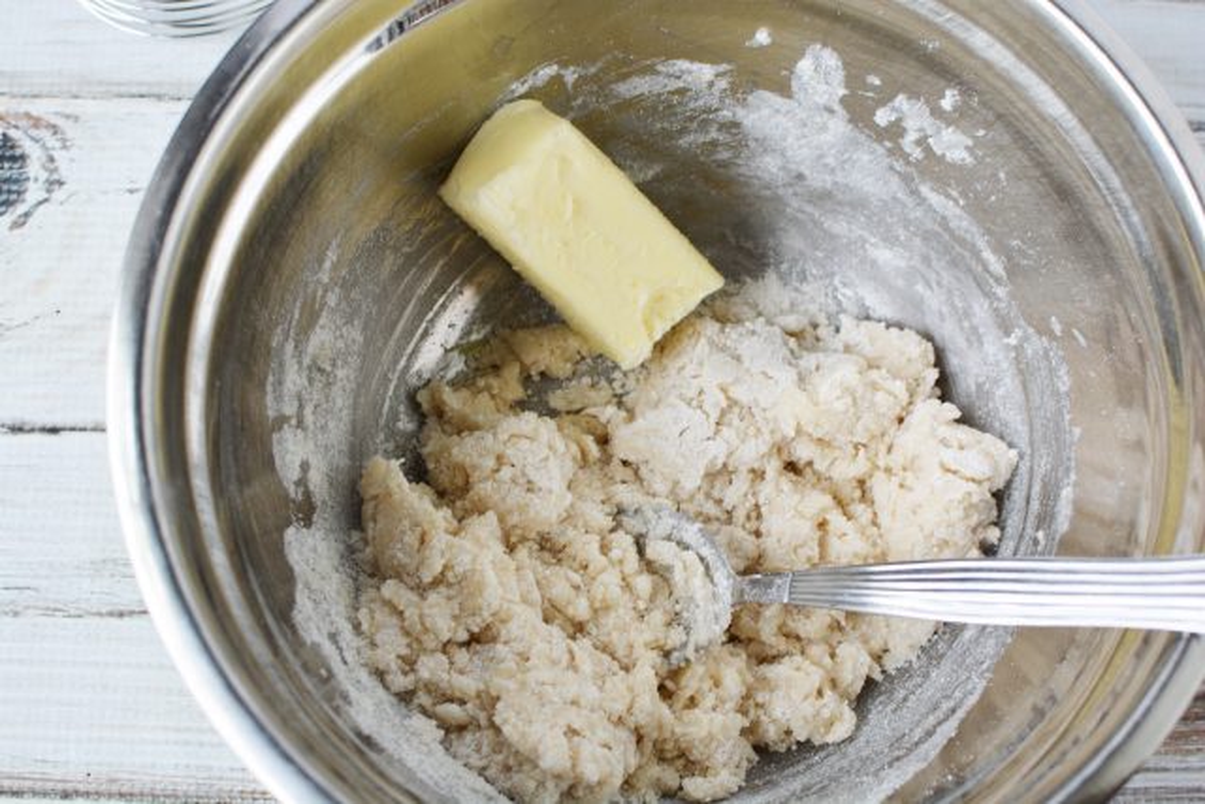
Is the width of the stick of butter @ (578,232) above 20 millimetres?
Yes.
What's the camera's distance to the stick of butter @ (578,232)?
About 547 millimetres.
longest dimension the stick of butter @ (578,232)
close to 82 millimetres
